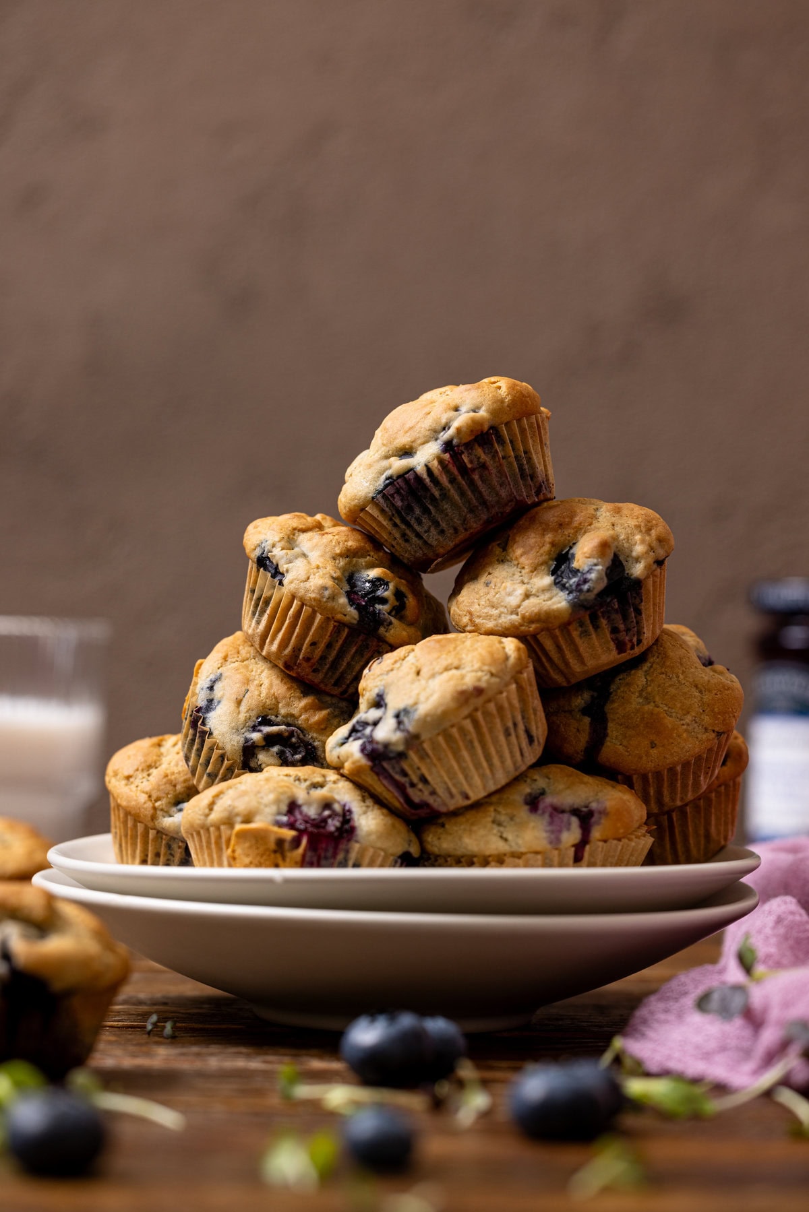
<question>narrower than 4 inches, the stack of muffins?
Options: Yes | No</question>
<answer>No</answer>
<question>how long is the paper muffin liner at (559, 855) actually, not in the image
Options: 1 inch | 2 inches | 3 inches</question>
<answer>3 inches</answer>
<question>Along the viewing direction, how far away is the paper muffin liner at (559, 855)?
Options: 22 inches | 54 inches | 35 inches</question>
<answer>22 inches</answer>
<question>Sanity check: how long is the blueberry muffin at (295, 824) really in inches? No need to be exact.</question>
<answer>3 inches.</answer>
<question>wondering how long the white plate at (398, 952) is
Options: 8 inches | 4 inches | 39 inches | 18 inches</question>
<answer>8 inches</answer>
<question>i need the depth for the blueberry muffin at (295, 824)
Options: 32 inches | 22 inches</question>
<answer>22 inches</answer>
